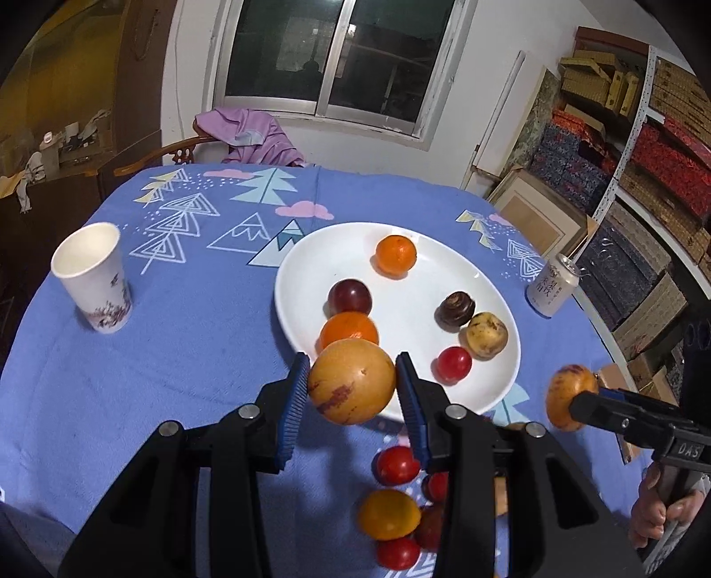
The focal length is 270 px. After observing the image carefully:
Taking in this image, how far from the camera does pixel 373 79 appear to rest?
1.076m

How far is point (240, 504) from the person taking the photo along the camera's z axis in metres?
0.043

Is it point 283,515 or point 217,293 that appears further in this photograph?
point 217,293

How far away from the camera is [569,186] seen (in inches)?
40.14

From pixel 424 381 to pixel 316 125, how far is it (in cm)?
135.4

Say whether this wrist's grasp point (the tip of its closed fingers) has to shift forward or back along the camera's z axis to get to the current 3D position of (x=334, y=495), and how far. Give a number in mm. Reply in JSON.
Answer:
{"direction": "forward", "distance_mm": 19}

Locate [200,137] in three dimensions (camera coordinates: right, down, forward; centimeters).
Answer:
(-58.3, -59.9, 81.0)

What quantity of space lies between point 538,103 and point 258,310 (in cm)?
177.6

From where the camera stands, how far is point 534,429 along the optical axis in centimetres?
6.2

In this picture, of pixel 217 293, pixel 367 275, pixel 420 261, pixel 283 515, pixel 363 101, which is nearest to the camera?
pixel 283 515

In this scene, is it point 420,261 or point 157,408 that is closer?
point 157,408

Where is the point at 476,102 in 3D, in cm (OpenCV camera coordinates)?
(66.1, -101.2, 107.5)

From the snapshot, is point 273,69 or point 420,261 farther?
point 273,69

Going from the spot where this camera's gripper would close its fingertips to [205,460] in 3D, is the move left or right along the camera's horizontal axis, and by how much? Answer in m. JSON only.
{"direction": "left", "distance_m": 0.044}

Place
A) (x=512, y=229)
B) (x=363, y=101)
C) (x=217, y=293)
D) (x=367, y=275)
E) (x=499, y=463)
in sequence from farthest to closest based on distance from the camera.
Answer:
(x=363, y=101)
(x=512, y=229)
(x=367, y=275)
(x=217, y=293)
(x=499, y=463)

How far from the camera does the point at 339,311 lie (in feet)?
0.758

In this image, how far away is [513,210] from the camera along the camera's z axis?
4.099ft

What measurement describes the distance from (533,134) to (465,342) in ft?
5.410

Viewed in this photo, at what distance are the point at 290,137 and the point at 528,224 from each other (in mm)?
1266

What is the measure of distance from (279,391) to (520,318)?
1.200ft

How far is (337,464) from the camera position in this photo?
167 mm

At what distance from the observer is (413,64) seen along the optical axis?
3.362ft

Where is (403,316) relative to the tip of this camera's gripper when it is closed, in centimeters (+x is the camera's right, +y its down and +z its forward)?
(5.4, -1.0, 14.8)

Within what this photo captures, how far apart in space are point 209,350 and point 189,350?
0.061 ft

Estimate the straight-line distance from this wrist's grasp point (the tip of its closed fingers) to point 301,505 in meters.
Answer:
0.111

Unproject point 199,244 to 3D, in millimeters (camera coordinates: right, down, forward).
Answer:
(-186, -60, 294)

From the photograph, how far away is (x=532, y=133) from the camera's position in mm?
1153
